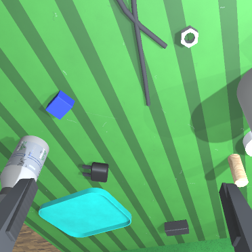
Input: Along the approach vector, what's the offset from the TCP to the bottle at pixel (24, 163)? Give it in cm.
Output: approx. 17.4cm
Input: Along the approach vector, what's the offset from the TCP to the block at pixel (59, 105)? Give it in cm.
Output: approx. 21.6cm
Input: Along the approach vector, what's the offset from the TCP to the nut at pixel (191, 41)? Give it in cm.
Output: approx. 22.2cm
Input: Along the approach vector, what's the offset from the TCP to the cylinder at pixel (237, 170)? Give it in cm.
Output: approx. 19.6cm
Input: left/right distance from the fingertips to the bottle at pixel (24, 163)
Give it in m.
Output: 0.180m left
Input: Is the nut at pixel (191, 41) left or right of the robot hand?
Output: right
